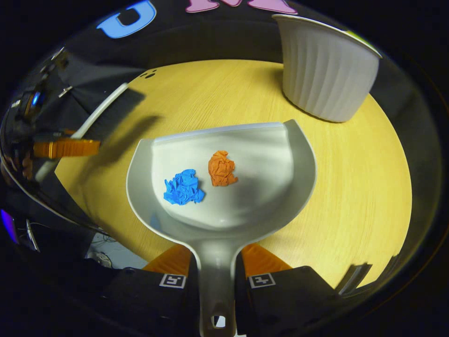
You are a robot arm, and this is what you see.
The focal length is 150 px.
Check whether the orange paper wad near (221, 168) measures more than 7 centimeters from side to side.
[A] Yes
[B] No
B
From where this photo was taken, how far away is the blue paper wad near (184, 187)?
[A] 62.8 centimeters
[B] 123.2 centimeters
[C] 32.0 centimeters
[D] 16.3 centimeters
D
